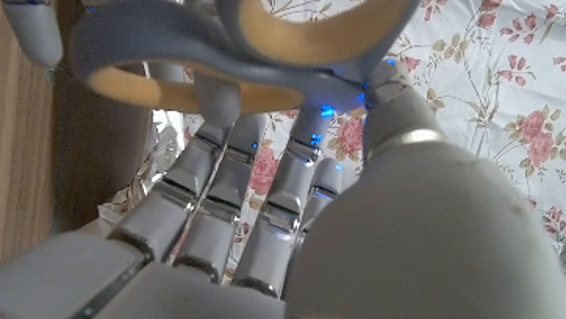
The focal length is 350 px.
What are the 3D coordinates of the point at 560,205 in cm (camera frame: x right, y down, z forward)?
(57.4, 9.1, 71.1)

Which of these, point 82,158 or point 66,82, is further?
point 82,158

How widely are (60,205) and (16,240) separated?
0.066 meters

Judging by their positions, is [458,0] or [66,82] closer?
[66,82]

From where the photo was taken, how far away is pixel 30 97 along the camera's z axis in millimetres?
279

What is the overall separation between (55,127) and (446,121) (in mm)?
623

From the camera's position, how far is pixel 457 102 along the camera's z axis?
0.670 metres

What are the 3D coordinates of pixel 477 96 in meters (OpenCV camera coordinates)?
(0.367, -0.106, 0.674)

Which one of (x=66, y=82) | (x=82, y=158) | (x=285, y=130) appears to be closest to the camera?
(x=66, y=82)

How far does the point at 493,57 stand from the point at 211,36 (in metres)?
0.739

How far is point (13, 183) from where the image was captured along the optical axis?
270mm

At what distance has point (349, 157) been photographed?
650mm

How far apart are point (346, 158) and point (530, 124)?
37.2 centimetres

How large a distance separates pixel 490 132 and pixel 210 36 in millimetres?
727

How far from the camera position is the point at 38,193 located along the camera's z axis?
0.304 m

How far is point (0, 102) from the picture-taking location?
248 mm

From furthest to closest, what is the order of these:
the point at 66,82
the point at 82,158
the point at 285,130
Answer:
1. the point at 285,130
2. the point at 82,158
3. the point at 66,82

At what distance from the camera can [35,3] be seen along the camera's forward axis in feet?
0.443

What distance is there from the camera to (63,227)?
355 mm

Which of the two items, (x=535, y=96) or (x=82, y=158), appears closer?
(x=82, y=158)

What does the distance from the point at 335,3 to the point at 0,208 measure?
561 millimetres

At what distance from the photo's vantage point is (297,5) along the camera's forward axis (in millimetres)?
632

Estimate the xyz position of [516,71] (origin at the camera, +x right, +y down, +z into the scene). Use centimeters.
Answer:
(44.3, -15.0, 68.1)
